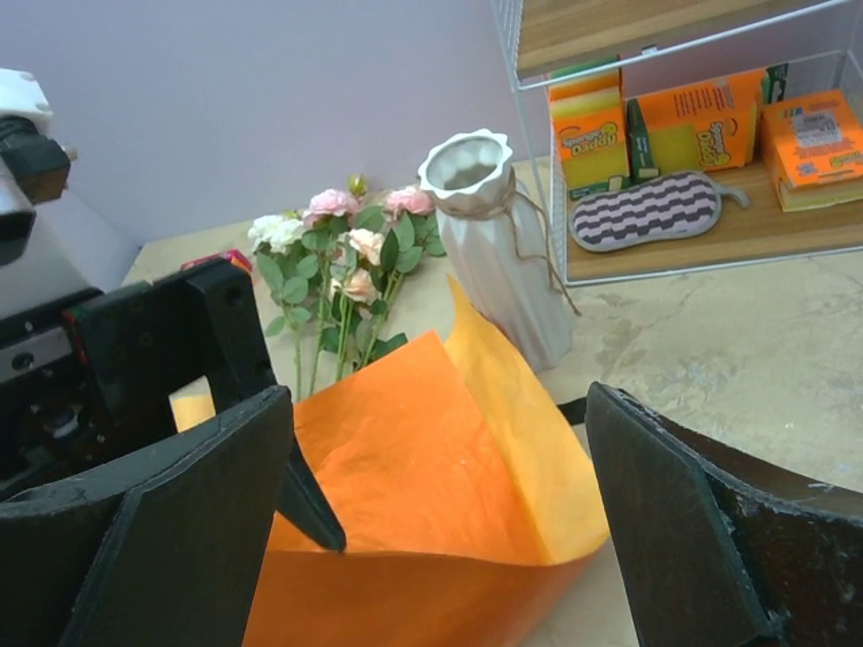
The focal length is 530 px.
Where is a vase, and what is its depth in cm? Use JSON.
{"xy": [490, 223], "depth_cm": 38.2}
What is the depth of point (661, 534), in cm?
9.7
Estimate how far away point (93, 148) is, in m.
0.809
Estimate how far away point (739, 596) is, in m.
0.072
